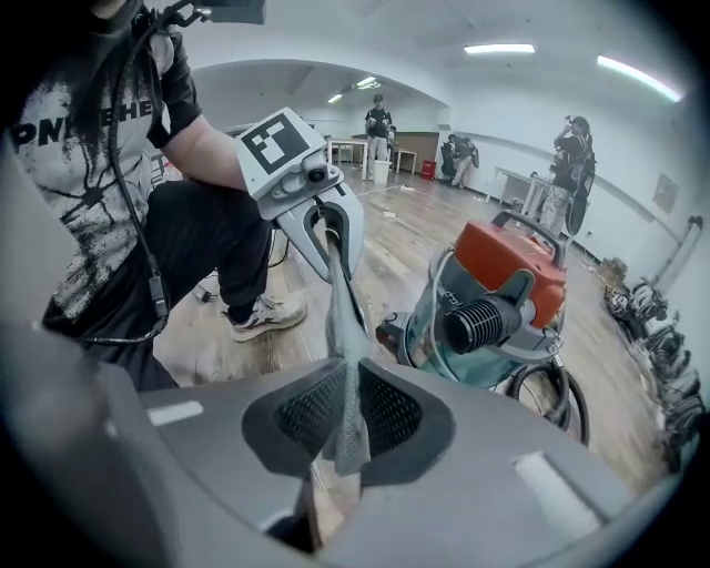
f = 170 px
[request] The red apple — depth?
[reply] not in view
